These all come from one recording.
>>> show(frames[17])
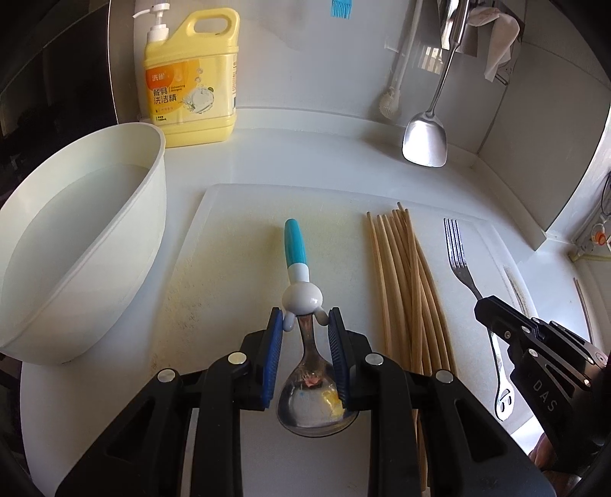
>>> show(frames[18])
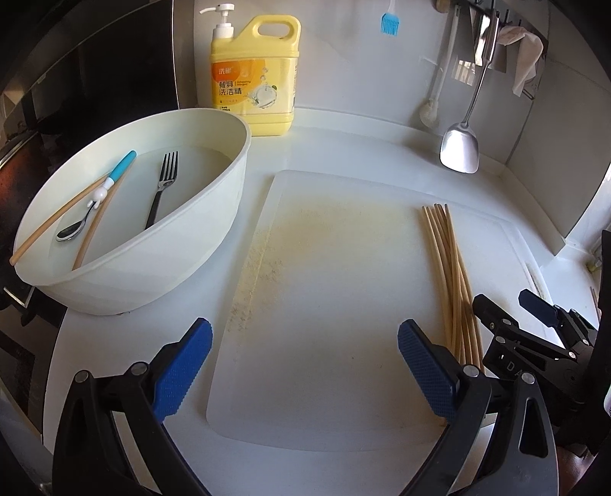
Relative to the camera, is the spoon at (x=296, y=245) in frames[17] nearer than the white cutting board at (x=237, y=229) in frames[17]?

Yes.

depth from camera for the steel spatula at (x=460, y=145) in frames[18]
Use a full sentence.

In camera coordinates, the steel spatula at (x=460, y=145) in frames[18] has a depth of 32.8 cm.

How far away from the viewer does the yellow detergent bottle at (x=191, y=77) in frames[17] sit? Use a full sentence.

The distance from the camera to the yellow detergent bottle at (x=191, y=77) in frames[17] comes out to 21.6 cm.

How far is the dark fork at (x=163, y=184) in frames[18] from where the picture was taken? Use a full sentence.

By my estimate, the dark fork at (x=163, y=184) in frames[18] is 21.9 cm from the camera.

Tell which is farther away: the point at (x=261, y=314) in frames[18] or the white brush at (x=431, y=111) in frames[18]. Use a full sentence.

For the point at (x=261, y=314) in frames[18] versus the white brush at (x=431, y=111) in frames[18], the deeper object is the white brush at (x=431, y=111) in frames[18].

